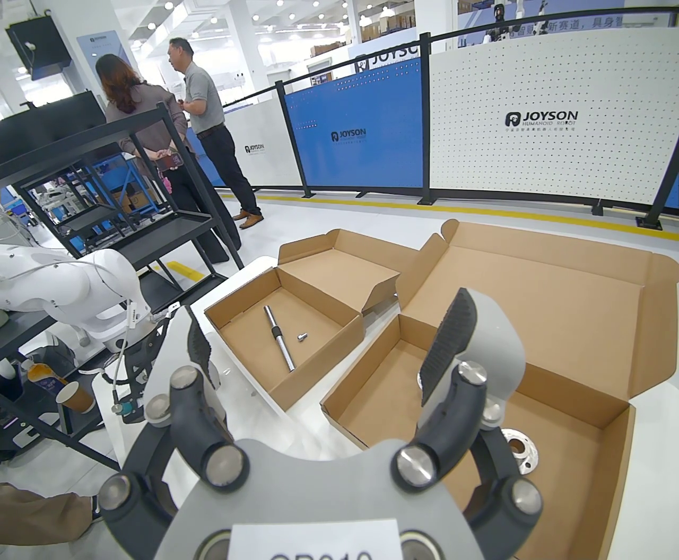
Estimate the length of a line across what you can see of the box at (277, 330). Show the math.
Actual size ≈ 21.6 cm
Opposite edges: (242, 363), (321, 291)
Apparent size = √((321 − 242)² + (363 − 291)²) = 107 px
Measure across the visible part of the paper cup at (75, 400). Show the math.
Actual size ≈ 9.4 cm
Opposite edges: (63, 388), (87, 412)
Apparent size = √((87 − 63)² + (412 − 388)²) = 34 px
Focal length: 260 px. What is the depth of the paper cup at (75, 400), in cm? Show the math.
Distance from the camera = focal length × actual size / apparent size = 260 × 9.4 / 34 = 71.9 cm
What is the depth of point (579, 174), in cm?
144.1
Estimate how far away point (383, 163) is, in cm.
217.0
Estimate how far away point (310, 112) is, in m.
2.311
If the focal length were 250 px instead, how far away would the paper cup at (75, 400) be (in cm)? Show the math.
Distance from the camera = focal length × actual size / apparent size = 250 × 9.4 / 34 = 69.1 cm
